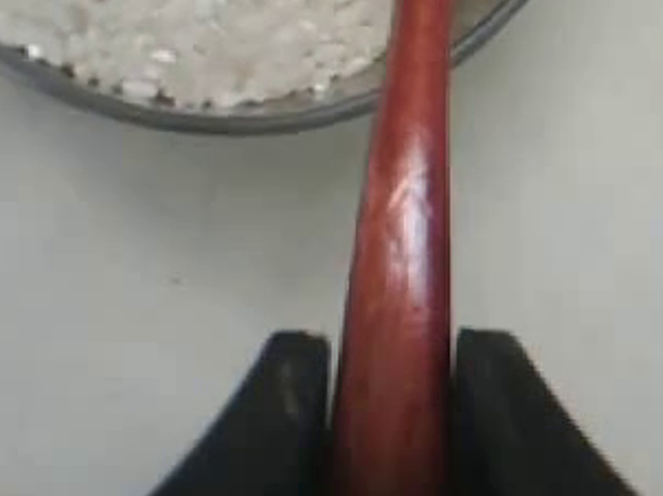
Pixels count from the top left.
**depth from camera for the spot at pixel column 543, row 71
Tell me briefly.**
Maybe 0.269 metres.

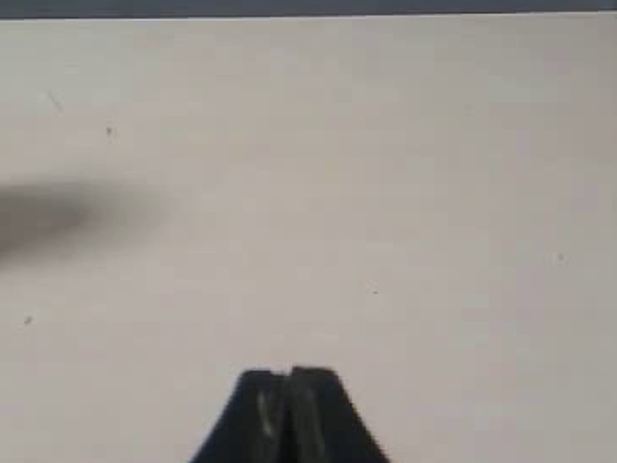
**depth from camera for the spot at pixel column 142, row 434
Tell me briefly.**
Maybe 0.330 metres.

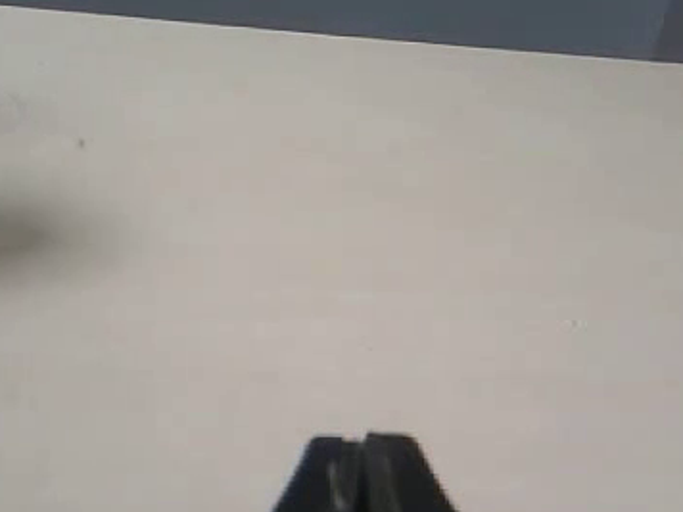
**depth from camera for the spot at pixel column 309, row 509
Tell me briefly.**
Maybe 0.095 metres.

